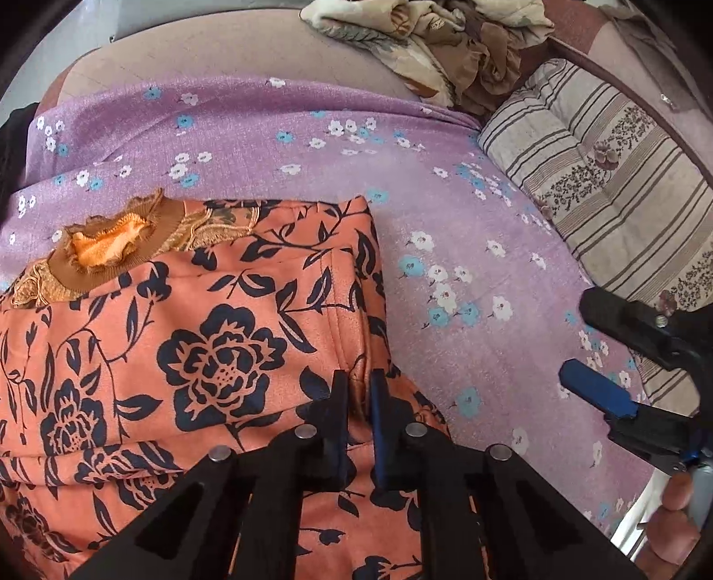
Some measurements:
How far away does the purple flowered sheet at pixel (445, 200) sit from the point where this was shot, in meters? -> 0.305
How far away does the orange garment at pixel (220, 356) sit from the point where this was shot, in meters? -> 0.143
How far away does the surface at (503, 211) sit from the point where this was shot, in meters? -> 0.332
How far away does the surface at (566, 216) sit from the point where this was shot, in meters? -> 0.348
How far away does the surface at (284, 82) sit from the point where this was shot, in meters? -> 0.281
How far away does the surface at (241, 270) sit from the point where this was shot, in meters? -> 0.177
